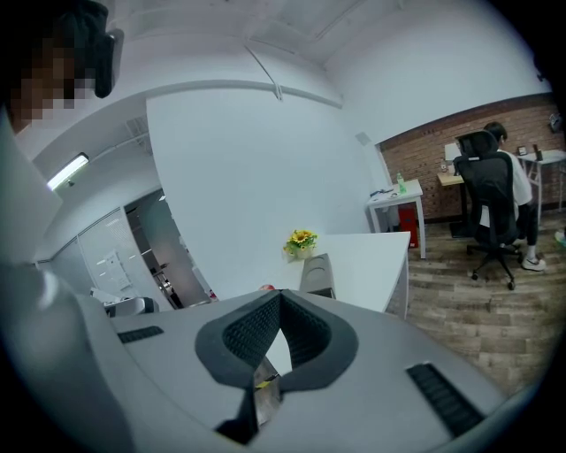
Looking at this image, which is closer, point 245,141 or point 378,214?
point 245,141

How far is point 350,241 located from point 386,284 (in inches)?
16.30

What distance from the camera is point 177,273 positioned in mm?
2183

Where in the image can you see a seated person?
(521, 184)

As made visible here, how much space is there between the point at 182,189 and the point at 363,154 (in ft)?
7.071

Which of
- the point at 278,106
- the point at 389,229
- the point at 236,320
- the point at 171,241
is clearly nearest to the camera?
the point at 236,320

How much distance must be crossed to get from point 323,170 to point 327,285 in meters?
0.994

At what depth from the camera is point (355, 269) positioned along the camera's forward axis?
1.673 ft

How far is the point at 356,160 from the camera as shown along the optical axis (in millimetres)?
1482

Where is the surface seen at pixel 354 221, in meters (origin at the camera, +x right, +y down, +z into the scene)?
(0.746, -0.035, 1.273)

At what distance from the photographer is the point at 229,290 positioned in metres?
0.640

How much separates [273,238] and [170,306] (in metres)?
2.680

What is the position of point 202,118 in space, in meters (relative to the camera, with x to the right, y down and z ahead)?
(-0.491, -0.663, 0.624)

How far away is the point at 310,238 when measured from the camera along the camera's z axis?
30.25 inches

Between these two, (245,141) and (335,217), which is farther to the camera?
(335,217)

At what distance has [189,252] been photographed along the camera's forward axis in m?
0.572

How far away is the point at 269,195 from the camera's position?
81.0 centimetres

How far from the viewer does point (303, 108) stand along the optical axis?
109.5cm
